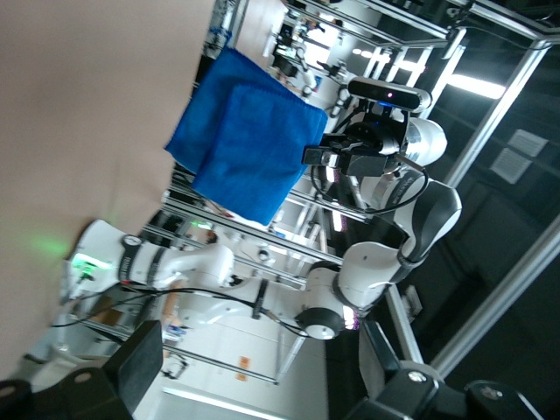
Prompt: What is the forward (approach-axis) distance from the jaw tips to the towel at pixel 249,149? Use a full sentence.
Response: Along where the gripper points, the separation between its tips and the towel at pixel 249,149 is 10.6 inches.

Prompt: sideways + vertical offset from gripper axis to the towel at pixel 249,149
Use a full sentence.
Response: The in-plane displacement from the gripper axis to the towel at pixel 249,149 amounts to 1.2 inches to the left and 4.7 inches up.

